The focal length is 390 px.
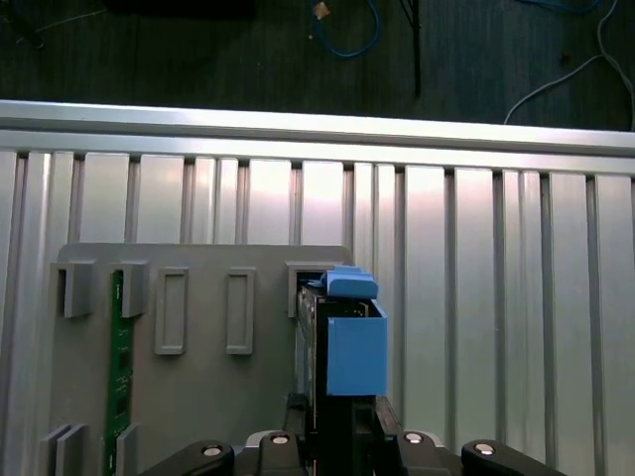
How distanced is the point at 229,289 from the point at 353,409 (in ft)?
0.525

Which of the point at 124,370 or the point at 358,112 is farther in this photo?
the point at 358,112

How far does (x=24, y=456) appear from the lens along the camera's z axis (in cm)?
26.4

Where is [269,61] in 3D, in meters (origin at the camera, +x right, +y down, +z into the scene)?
(-0.140, -0.520, 1.125)

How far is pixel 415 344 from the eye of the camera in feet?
0.963

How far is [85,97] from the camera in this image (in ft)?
3.548

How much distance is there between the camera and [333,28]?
1150 millimetres

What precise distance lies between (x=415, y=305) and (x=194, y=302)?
0.161 metres

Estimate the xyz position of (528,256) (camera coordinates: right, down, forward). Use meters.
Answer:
(0.165, 0.011, 0.305)

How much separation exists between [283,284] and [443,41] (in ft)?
3.887

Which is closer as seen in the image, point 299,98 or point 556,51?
point 299,98

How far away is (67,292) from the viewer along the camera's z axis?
0.246 meters

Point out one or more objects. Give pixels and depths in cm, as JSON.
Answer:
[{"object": "disk", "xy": [319, 349], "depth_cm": 13.1}, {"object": "bright blue caddy", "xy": [354, 351], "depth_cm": 12.8}]

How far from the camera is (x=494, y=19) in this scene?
1.211 meters

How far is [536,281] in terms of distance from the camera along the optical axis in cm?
30.4

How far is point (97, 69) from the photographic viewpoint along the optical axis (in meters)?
1.087

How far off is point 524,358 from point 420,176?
0.162m

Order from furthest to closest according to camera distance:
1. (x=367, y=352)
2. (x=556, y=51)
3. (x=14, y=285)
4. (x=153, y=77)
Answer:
1. (x=556, y=51)
2. (x=153, y=77)
3. (x=14, y=285)
4. (x=367, y=352)
